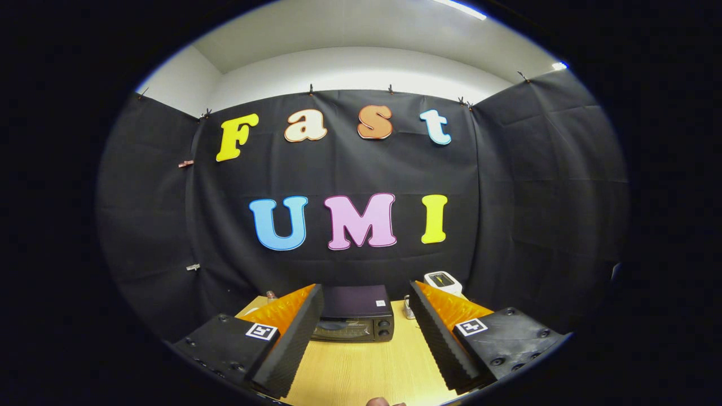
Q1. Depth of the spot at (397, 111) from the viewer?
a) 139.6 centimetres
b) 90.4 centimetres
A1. b

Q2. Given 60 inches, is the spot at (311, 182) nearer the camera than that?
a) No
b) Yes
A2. b

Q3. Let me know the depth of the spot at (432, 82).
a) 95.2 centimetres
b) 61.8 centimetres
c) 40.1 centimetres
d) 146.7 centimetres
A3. a

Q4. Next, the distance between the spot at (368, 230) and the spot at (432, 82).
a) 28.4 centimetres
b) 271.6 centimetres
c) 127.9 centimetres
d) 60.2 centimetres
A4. c

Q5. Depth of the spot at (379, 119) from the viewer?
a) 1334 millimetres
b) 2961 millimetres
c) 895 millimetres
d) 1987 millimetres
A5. c

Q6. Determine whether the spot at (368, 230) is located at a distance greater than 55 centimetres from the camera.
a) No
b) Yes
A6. b

